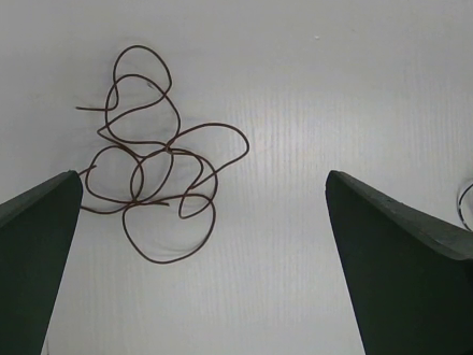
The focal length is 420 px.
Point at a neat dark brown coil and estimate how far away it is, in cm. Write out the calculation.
Pixel: (169, 147)
Endpoints: (91, 107), (215, 209)
Apparent span = √((215 − 91)² + (209 − 107)²) = 161 px
Actual span ≈ 12.1 cm
Depth = focal length × actual span ÷ apparent span = 420 × 12.1 ÷ 161 = 31.6 cm
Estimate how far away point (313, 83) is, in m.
0.328
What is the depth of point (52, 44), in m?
0.312
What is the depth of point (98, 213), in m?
0.316
